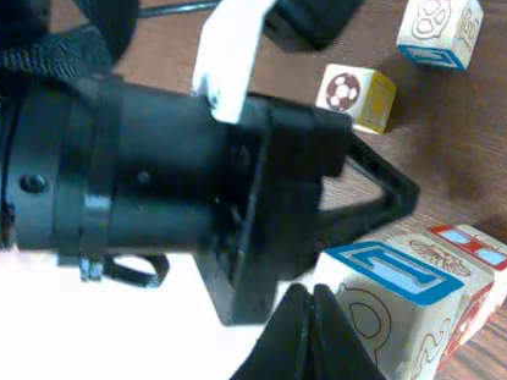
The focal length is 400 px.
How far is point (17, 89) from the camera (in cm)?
10.3
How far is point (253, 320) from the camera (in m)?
0.113
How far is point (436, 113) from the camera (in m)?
0.213
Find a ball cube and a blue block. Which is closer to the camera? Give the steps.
Ball cube: pixel (357, 97), depth ≈ 20.8 cm
Blue block: pixel (442, 26), depth ≈ 18.6 cm
Compare the depths: 18.6 < 20.8
Answer: blue block
